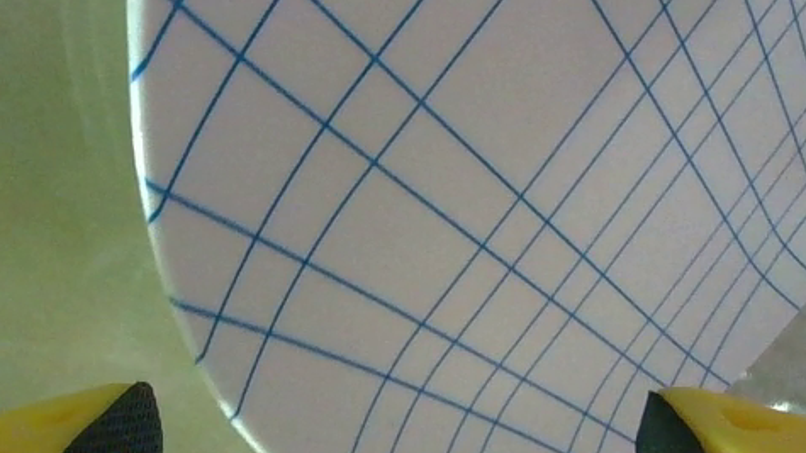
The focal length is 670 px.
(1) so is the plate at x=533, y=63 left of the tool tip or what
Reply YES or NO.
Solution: NO
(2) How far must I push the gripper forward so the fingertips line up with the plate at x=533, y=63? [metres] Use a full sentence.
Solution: The gripper's remaining advance to be level with the plate at x=533, y=63 is 0.048 metres.
